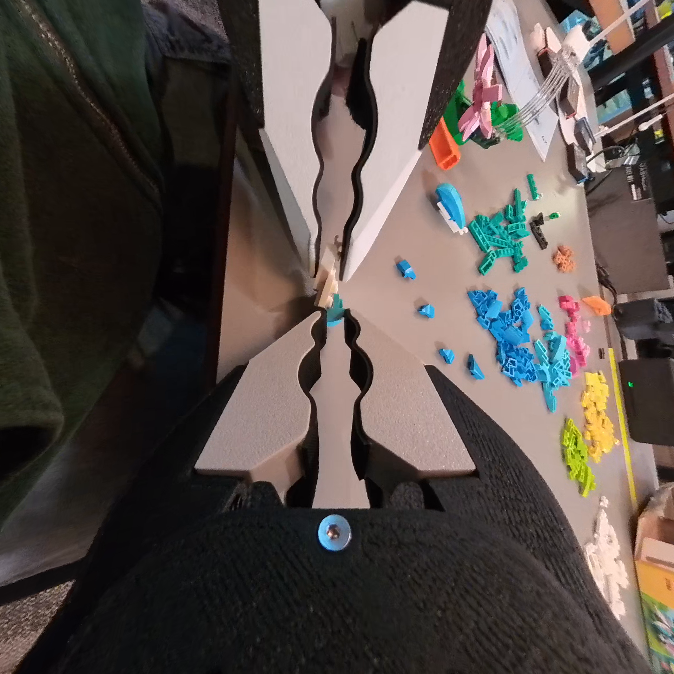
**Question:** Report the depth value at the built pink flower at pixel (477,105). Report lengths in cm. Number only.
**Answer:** 21.5

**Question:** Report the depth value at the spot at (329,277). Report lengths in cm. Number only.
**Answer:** 14.0

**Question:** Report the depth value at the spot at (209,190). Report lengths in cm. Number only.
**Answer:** 23.8

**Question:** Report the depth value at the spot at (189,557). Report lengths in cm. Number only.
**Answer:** 4.7

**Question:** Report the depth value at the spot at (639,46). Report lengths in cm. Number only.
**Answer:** 58.6

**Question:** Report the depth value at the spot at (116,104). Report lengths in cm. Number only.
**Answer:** 13.0

